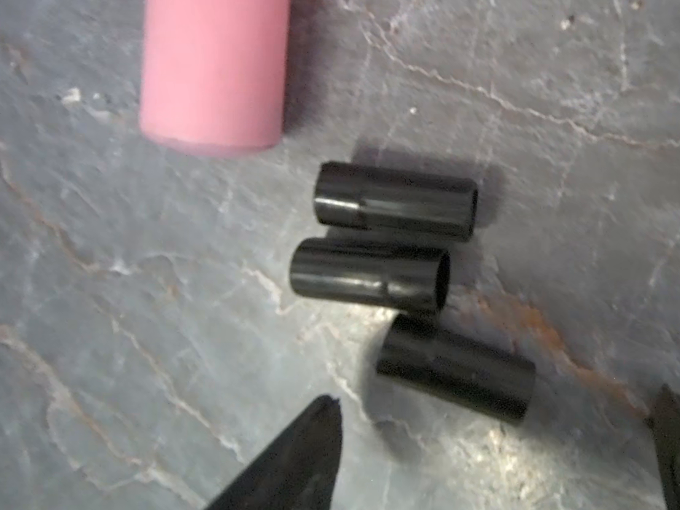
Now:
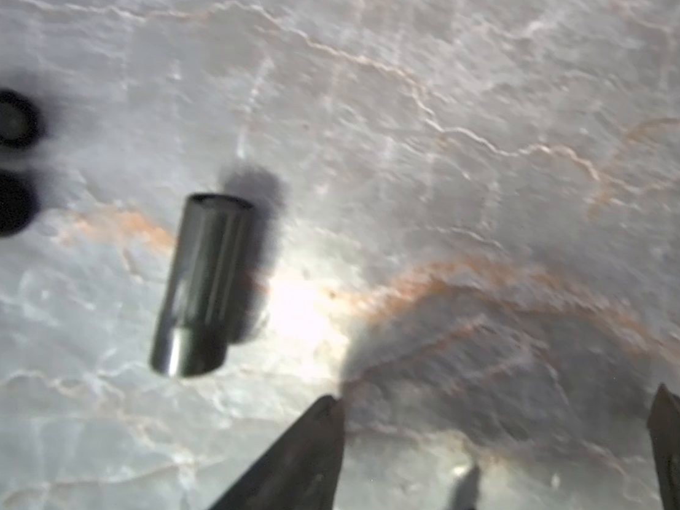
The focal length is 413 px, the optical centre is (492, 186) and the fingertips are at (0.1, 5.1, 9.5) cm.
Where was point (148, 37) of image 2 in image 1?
[595, 155]
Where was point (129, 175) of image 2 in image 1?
[540, 274]
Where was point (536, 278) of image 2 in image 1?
out of view
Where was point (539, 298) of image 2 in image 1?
out of view
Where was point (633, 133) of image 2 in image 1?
out of view
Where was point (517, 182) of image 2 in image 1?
out of view
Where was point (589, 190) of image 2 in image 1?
out of view
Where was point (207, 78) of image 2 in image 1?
[640, 205]
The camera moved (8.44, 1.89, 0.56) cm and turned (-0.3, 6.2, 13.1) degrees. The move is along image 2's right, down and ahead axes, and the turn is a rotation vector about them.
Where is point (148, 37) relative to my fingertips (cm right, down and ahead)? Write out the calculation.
Same point in image 1: (595, 155)
Lens distortion: small
With the camera's turn undone = (595, 155) rotated by (0.3, -6.2, -13.1) degrees = (539, 136)
Shift in x = 539 − 148 = 391 px
Pixels from centre = 539 − 492 = 47 px
Depth = (focal length × move right − pixels from centre × move ahead) / shift = (413 × 8.44 − 47 × 0.56) / 391 = (3485.72 − 26.32) / 391 = 3459.4 / 391 = 8.8 cm
Right of the camera ≈ -7.4 cm
Down from the camera ≈ -3.0 cm
Offset = (right, down, depth) − fingertips = (-7.4, -3.0, 8.8) − (0.1, 5.1, 9.5) = (-7.5, -8.1, -0.7) cm
Between the fingers? no
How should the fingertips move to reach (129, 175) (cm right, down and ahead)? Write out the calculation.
Same point in image 1: (540, 274)
Lens distortion: small
With the camera's turn undone = (540, 274) rotated by (0.3, -6.2, -13.1) degrees = (514, 263)
Shift in x = 514 − 129 = 385 px
Pixels from centre = 514 − 492 = 22 px
Depth = (focal length × move right − pixels from centre × move ahead) / shift = (413 × 8.44 − 22 × 0.56) / 385 = (3485.72 − 12.32) / 385 = 3473.4 / 385 = 9.0 cm
Right of the camera = (x − centre x) × depth / focal length = (129 − 492) × 9.0 / 413 = -7.9 cm
Down from the camera = (y − centre y) × depth / focal length = (175 − 186) × 9.0 / 413 = -0.2 cm
Offset = (right, down, depth) − fingertips = (-7.9, -0.2, 9.0) − (0.1, 5.1, 9.5) = (-8.0, -5.3, -0.5) cm
Between the fingers? no
